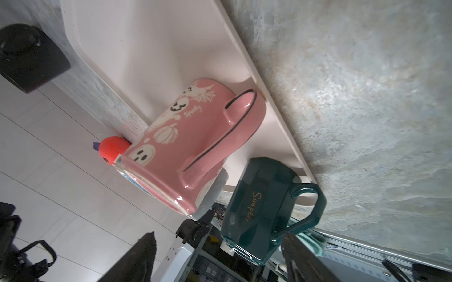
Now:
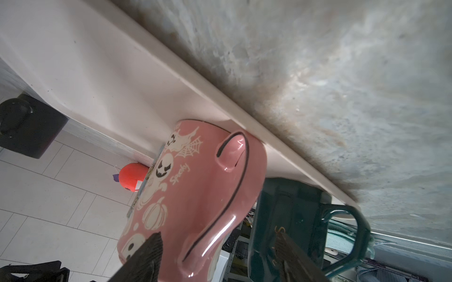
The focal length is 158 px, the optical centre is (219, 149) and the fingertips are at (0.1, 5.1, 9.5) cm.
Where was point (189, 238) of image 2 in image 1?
[192, 158]
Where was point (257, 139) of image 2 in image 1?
[261, 96]
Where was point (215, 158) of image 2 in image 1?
[223, 109]
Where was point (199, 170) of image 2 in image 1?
[209, 114]
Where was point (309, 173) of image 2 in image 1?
[293, 145]
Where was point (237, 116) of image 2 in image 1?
[253, 71]
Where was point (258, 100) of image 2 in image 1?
[269, 66]
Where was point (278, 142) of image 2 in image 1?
[275, 108]
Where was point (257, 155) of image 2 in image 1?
[258, 107]
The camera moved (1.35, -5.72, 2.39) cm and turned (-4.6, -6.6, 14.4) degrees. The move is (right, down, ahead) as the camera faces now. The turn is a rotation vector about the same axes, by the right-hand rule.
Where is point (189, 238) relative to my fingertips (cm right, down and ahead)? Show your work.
Same point in image 1: (192, 158)
Lens distortion: small
Without the rotation = (192, 158) rotated by (4.6, 6.6, -14.4) degrees = (212, 149)
Shift in y = 149 - 238 = -89 px
Pixels from centre = 149 - 149 = 0 px
Depth = (focal length * move down - pixels from centre * move ahead) / shift = (158 * (-5.72) - 0 * 2.39) / (-89) = (-903.76 - 0) / (-89) = -903.76 / (-89) = 10.2 cm
Right of the camera ~ -1.9 cm
Down from the camera ~ 5.3 cm
From the fingertips = (right, down, depth) - fingertips = (-1.9, 5.3, 10.2) - (0.1, 5.1, 9.5) = (-2.0, 0.2, 0.7) cm
Between the fingers? yes
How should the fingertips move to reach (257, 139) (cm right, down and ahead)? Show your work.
Same point in image 1: (261, 96)
Lens distortion: small
Without the rotation = (261, 96) rotated by (4.6, 6.6, -14.4) degrees = (265, 68)
Shift in y = 68 - 139 = -71 px
Pixels from centre = 68 - 149 = -81 px
Depth = (focal length * move down - pixels from centre * move ahead) / shift = (158 * (-5.72) - (-81) * 2.39) / (-71) = (-903.76 - (-193.59)) / (-71) = -710.17 / (-71) = 10.0 cm
Right of the camera = (x - centre x) * depth / focal length = (257 - 219) * 10.0 / 158 = 2.4 cm
Down from the camera = (y - centre y) * depth / focal length = (139 - 149) * 10.0 / 158 = -0.6 cm
From the fingertips = (right, down, depth) - fingertips = (2.4, -0.6, 10.0) - (0.1, 5.1, 9.5) = (2.3, -5.7, 0.5) cm
Between the fingers? no
